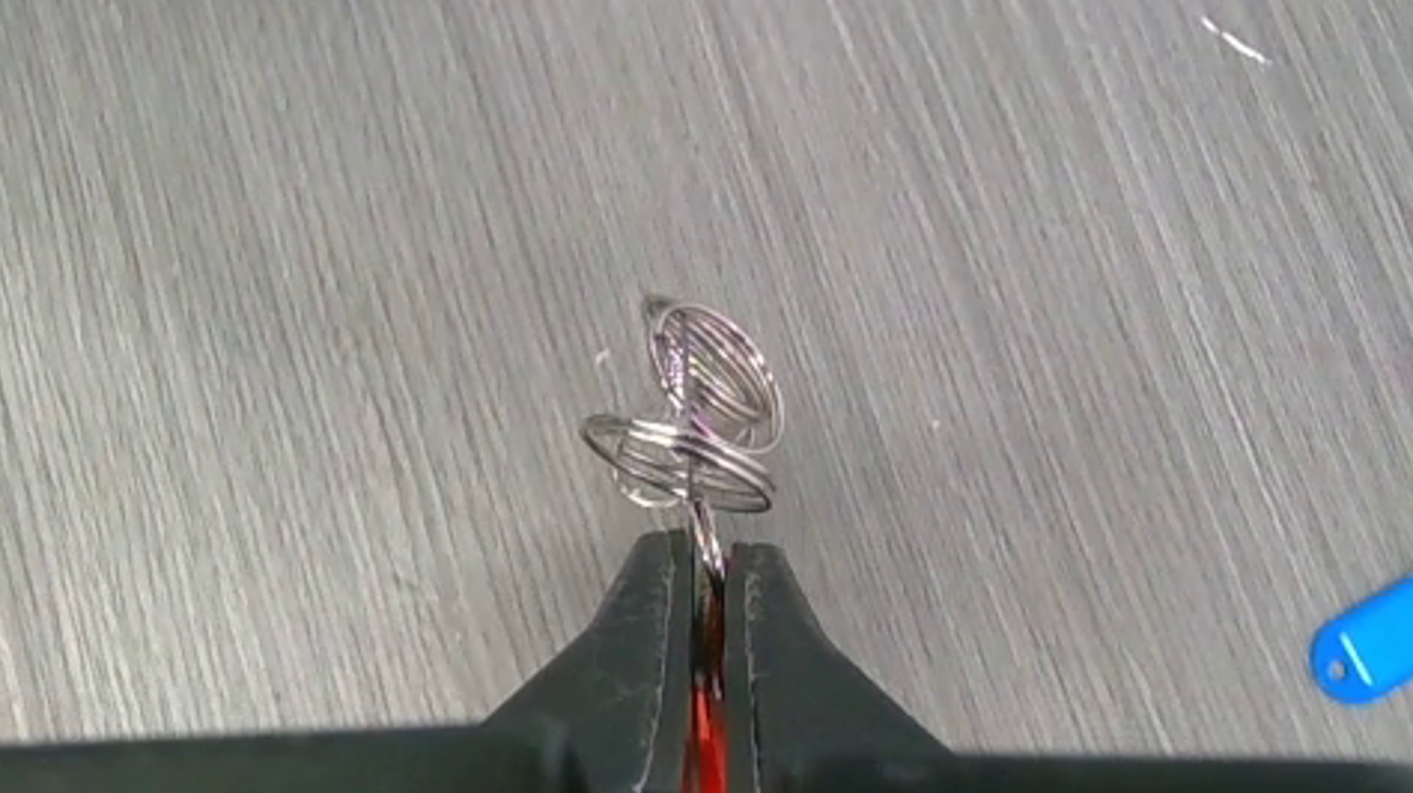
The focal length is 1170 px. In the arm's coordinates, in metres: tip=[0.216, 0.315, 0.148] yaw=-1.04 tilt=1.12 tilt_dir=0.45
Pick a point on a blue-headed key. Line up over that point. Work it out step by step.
Blue-headed key: at (1393, 633)
Spot straight below the gripper: (641, 634)
Gap right in the image: about 0.194 m
Gap up in the image: about 0.002 m
Image right, in the arm's axes = (cos(yaw), sin(yaw)) = (cos(-1.04), sin(-1.04)) = (0.506, -0.862)
Image up, in the arm's axes = (-sin(yaw), cos(yaw)) = (0.862, 0.506)
Move = gap right * image right + gap up * image up = 0.194 * (0.506, -0.862) + 0.002 * (0.862, 0.506) = (0.100, -0.166) m
New position = tip + move = (0.216, 0.315) + (0.100, -0.166) = (0.316, 0.149) m
Distance to move = sqrt(0.100^2 + (-0.166)^2) = 0.194 m
Lined up to begin with (within 0.02 m)? 0.194 >= 0.02, so no
